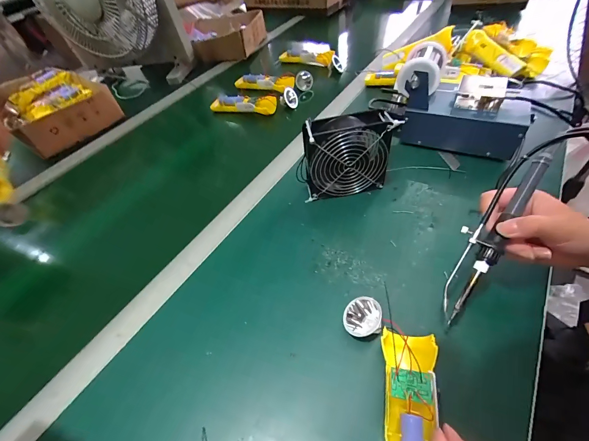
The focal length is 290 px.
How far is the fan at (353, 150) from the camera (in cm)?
44.4
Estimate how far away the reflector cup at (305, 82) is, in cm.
74.6
